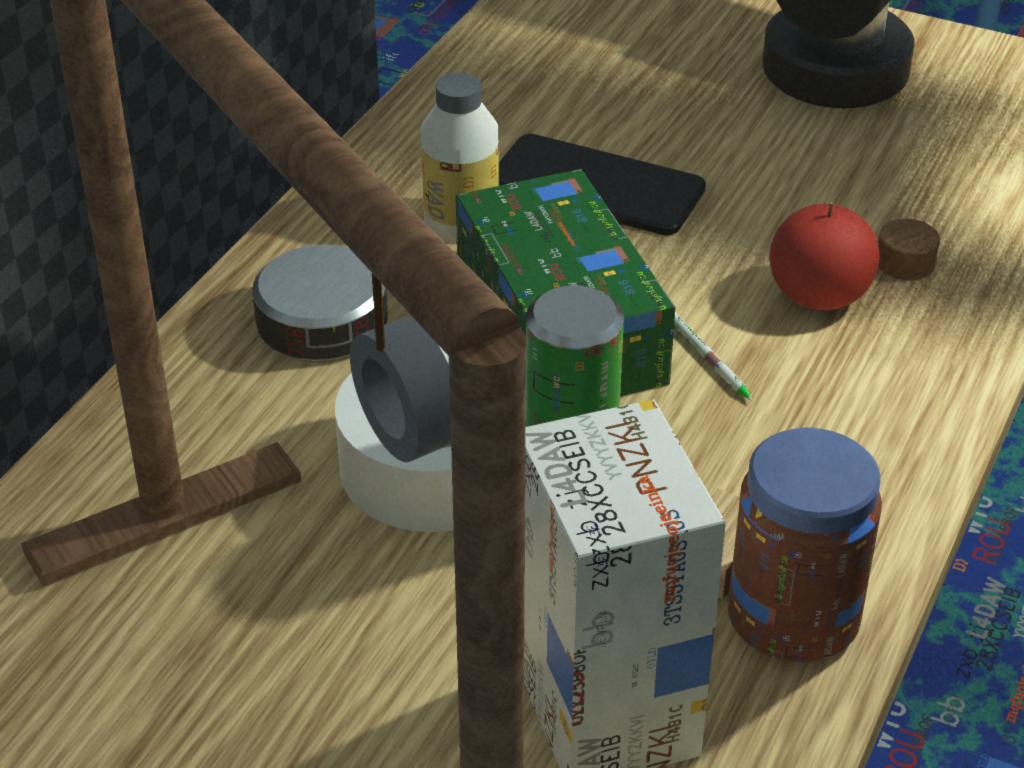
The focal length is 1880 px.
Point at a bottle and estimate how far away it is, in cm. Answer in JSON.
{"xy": [456, 150], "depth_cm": 123.6}
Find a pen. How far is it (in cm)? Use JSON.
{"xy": [711, 357], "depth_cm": 118.4}
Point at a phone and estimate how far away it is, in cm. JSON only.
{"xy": [613, 178], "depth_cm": 133.1}
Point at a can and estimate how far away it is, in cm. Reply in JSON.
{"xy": [314, 302], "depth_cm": 118.1}
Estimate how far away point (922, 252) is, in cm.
124.1
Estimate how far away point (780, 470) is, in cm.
95.3
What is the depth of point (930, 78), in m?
1.447
